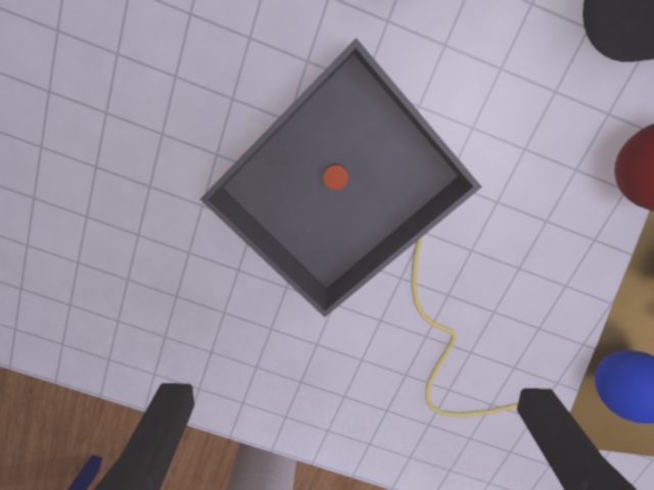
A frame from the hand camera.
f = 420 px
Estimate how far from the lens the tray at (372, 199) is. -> Approx. 0.349 metres.
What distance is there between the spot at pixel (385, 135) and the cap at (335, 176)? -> Approx. 0.051 metres.
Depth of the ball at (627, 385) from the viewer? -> Approx. 0.346 metres.
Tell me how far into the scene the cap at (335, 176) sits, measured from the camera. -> Approx. 0.332 metres.
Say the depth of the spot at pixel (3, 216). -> Approx. 0.367 metres.
